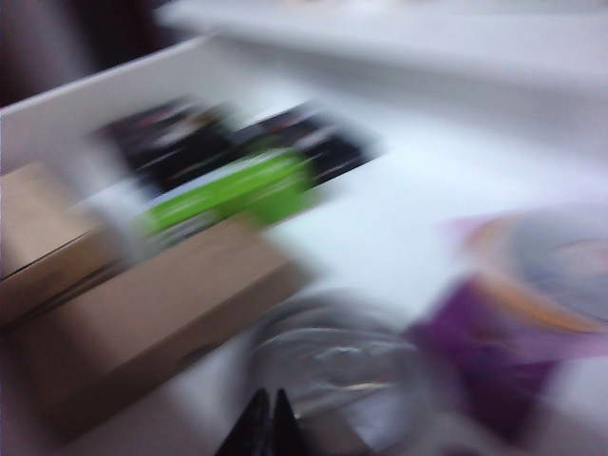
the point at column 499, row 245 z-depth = 344 mm.
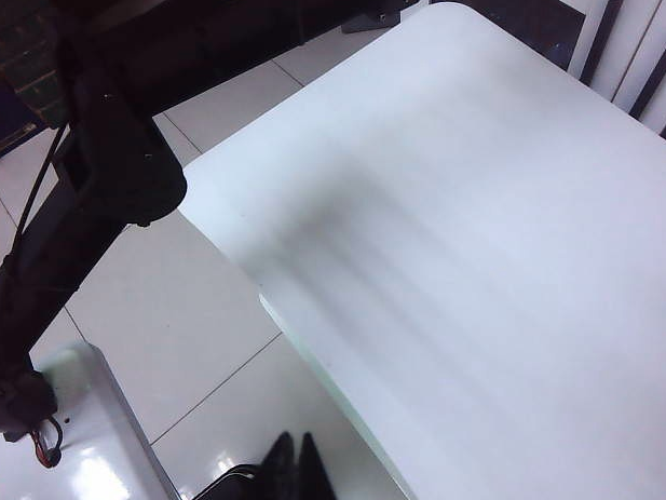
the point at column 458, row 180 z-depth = 554 mm.
